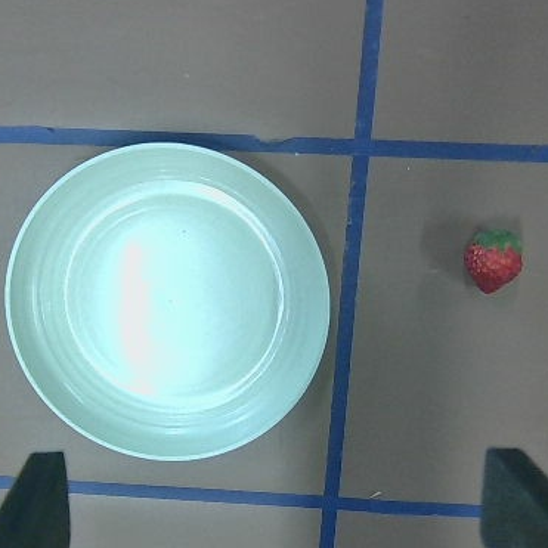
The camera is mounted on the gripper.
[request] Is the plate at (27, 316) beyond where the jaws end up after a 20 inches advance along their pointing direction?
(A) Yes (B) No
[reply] B
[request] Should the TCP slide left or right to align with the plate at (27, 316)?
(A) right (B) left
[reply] B
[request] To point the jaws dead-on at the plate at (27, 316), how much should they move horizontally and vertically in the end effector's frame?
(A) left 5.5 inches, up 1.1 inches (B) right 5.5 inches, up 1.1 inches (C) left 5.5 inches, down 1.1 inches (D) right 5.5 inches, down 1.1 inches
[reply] C
